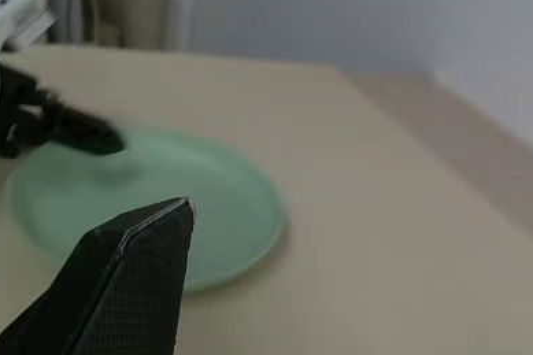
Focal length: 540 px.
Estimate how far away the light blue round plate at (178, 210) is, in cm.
38.5
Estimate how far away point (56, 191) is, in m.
0.399
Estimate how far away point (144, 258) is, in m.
0.077
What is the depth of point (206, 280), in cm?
35.0
